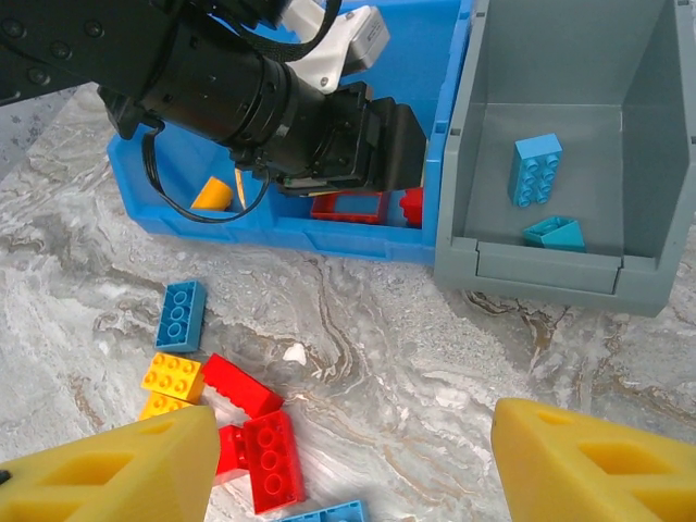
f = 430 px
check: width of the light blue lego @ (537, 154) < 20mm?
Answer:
no
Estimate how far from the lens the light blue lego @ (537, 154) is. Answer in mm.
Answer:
330
